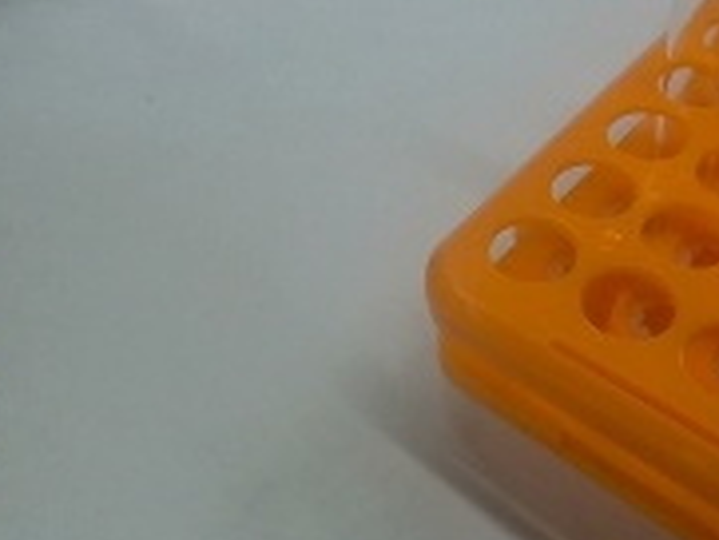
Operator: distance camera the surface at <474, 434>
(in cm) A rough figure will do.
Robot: about 21 cm
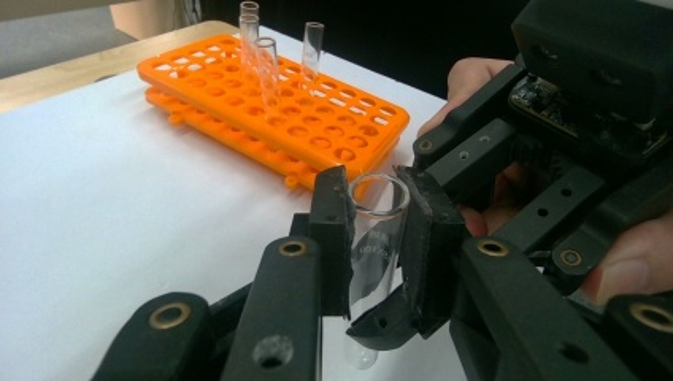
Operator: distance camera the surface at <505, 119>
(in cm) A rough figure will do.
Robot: about 13 cm
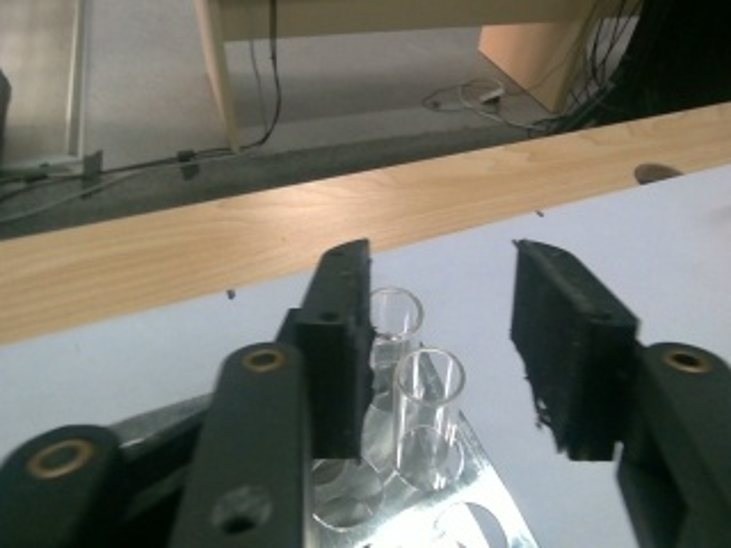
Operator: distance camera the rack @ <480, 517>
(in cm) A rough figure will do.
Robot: about 12 cm
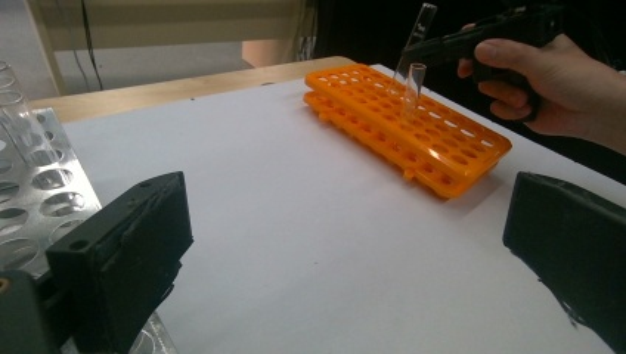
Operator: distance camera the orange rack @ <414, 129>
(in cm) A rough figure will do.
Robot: about 35 cm
